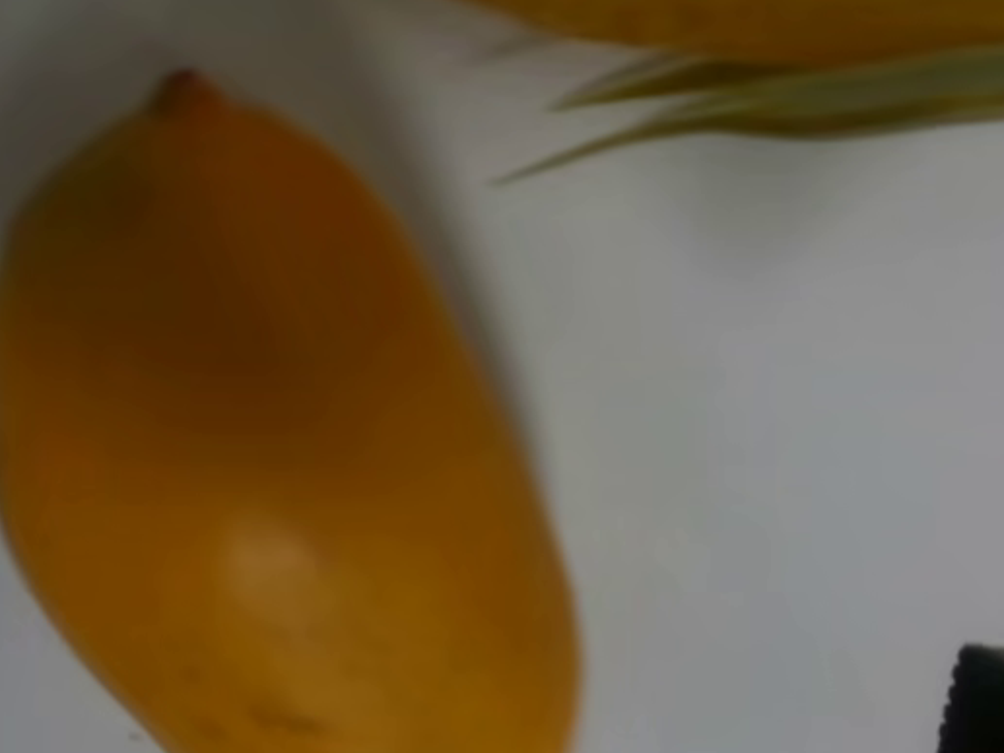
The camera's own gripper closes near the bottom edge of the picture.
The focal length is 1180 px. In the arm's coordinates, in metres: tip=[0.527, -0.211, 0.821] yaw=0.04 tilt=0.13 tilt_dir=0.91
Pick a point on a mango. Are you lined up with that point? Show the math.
Mango: pixel (265, 495)
Spot straight below the gripper: (445, 645)
Error right in the picture ≈ -0.020 m
Error up in the picture ≈ 0.021 m
Picture right, in the arm's axes = (cos(yaw), sin(yaw)) = (cos(0.04), sin(0.04)) = (0.999, 0.040)
Picture up, in the arm's axes = (-sin(yaw), cos(yaw)) = (-0.040, 0.999)
Move = error right · picture right + error up · picture up = -0.020 · (0.999, 0.040) + 0.021 · (-0.040, 0.999) = (-0.021, 0.020) m
Target = tip + move = (0.527, -0.211) + (-0.021, 0.020) = (0.506, -0.191) m
Length of the move = √((-0.021)² + 0.020²) = 0.029 m
Lined up (within 0.02 m)? 0.029 ≥ 0.02, so no
